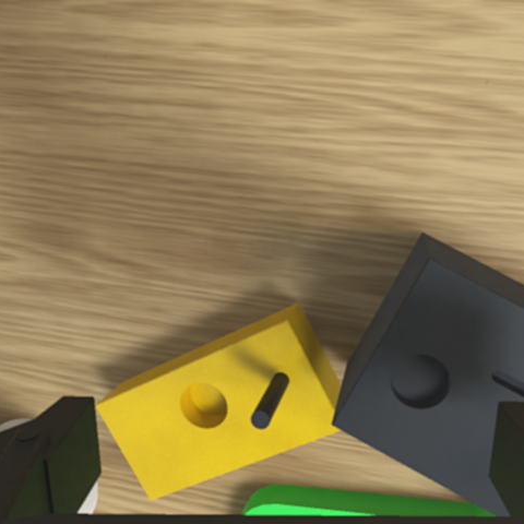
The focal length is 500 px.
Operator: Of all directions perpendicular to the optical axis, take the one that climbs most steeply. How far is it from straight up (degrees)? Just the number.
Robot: 70
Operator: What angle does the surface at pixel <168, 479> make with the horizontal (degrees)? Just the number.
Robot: 0
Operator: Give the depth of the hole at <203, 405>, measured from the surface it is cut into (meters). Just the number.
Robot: 0.011
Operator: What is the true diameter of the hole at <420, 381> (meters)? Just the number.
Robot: 0.019
